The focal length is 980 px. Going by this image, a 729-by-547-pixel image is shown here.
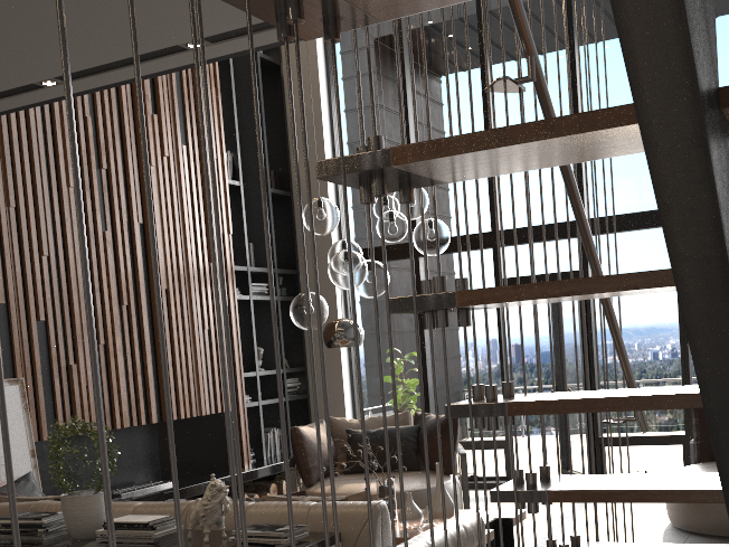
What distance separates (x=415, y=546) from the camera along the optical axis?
4.05 meters

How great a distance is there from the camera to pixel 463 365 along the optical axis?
32.6 ft

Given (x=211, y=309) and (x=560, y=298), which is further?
(x=211, y=309)

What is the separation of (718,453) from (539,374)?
2.42ft

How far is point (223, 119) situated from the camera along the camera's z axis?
980 centimetres

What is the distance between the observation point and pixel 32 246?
690 cm

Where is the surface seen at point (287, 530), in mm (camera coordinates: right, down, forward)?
(-310, 1034, 3852)

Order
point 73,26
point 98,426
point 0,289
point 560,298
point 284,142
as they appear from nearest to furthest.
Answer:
point 98,426
point 560,298
point 73,26
point 0,289
point 284,142

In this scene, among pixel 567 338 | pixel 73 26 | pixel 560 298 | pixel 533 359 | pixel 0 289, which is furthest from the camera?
pixel 533 359

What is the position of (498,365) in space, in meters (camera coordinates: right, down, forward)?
(1.33, 0.92, 9.76)

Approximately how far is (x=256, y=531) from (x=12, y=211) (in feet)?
12.5

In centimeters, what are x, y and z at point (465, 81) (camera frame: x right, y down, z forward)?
(100, -186, 1004)

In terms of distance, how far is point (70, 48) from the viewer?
3764mm

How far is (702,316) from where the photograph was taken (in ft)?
4.74

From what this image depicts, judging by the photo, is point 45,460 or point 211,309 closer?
point 45,460

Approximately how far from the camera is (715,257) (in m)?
1.36

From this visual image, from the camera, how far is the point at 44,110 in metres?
7.21

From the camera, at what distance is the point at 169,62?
158 inches

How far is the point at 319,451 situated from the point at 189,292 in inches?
281

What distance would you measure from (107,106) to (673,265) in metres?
6.97

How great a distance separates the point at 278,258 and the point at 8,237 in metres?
4.12

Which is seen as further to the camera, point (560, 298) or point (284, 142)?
point (284, 142)

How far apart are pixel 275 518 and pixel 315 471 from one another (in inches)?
145
